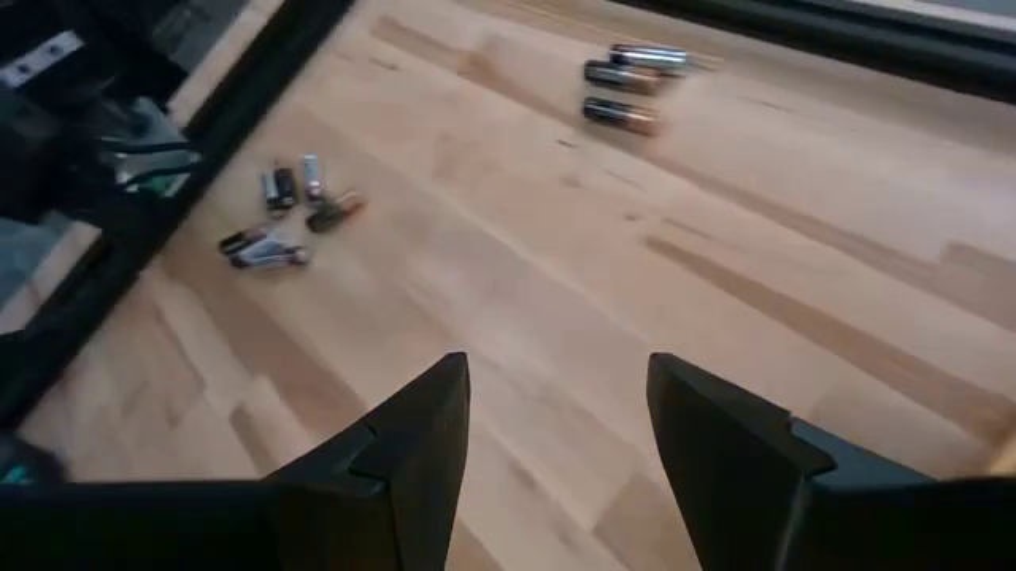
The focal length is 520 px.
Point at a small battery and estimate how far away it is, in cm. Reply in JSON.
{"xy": [632, 118], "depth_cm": 30.8}
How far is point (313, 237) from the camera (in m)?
0.408
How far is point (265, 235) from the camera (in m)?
0.425
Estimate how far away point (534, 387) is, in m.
0.285
